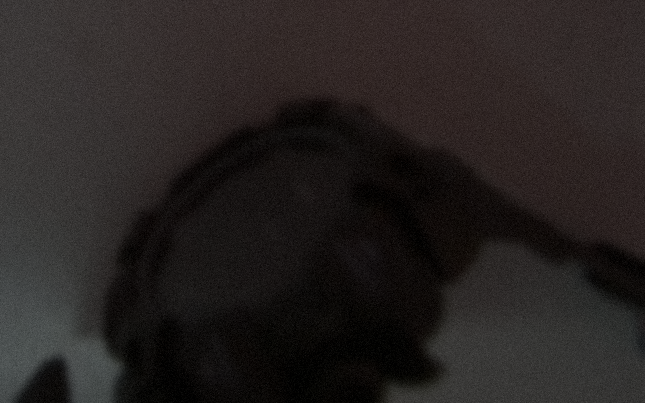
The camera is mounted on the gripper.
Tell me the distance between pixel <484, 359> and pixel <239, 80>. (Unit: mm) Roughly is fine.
84

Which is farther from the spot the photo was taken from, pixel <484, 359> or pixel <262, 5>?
pixel <484, 359>

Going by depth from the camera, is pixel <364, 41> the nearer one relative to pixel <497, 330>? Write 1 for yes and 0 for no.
1

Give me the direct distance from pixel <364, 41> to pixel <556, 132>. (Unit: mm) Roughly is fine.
44

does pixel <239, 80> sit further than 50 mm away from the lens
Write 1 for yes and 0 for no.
1

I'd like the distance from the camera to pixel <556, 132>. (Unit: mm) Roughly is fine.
112

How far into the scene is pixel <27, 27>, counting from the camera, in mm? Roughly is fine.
76

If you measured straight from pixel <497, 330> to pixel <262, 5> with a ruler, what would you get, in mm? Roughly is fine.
87

